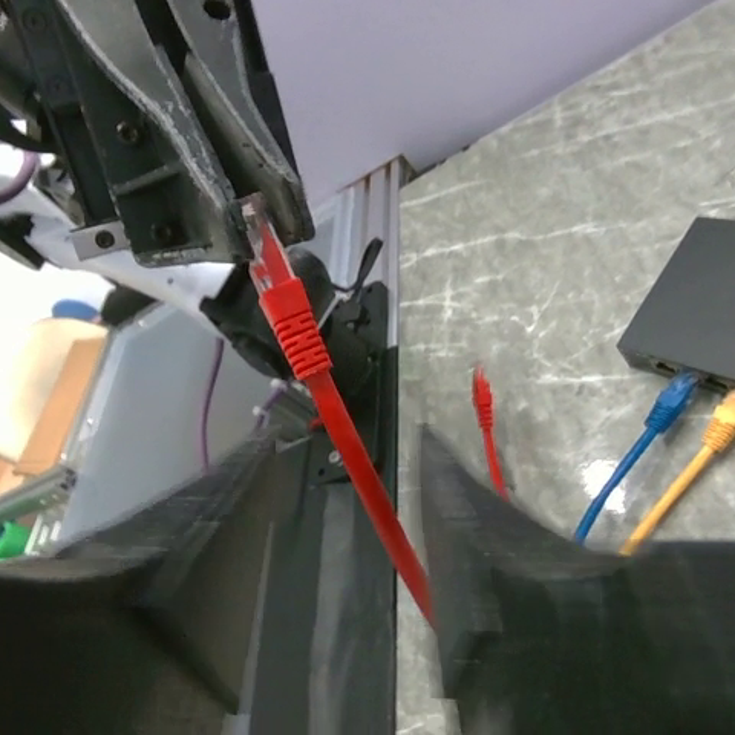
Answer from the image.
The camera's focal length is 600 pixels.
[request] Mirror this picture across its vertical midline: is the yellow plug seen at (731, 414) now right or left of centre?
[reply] Left
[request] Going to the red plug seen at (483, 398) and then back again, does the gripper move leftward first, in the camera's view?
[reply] No
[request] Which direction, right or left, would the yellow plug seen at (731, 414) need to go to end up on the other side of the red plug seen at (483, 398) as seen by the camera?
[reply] Left
